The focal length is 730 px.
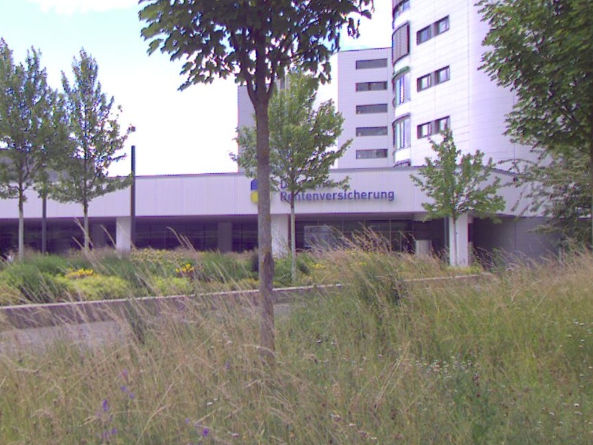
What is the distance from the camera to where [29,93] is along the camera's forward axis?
19666 mm

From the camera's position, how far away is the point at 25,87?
19811mm

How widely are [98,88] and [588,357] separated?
1874cm

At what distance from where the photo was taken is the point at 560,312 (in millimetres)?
8120

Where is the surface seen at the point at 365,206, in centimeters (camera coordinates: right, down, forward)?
(367, -84, 4332)

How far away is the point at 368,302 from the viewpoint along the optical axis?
30.7 feet

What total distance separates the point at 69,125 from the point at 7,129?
6.92ft

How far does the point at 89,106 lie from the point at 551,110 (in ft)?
44.1

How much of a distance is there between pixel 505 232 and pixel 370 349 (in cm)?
4369

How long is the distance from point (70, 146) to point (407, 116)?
133 feet

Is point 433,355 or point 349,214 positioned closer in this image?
point 433,355

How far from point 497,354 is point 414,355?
0.93 metres

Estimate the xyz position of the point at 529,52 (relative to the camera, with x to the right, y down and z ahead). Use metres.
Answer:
(3.59, -2.60, 12.94)

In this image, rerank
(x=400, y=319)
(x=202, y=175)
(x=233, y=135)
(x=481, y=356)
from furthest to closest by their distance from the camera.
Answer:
(x=202, y=175), (x=233, y=135), (x=400, y=319), (x=481, y=356)

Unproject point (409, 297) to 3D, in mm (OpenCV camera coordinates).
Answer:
(1134, 756, 8142)

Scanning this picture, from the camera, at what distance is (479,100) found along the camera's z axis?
50198 mm

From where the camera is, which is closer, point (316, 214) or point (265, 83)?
point (265, 83)

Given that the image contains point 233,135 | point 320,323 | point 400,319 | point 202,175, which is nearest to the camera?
point 400,319

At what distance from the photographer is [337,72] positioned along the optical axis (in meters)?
5.90

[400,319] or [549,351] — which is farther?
[400,319]

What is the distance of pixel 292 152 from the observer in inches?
854

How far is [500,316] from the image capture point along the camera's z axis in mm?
8241

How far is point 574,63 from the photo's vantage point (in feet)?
40.6
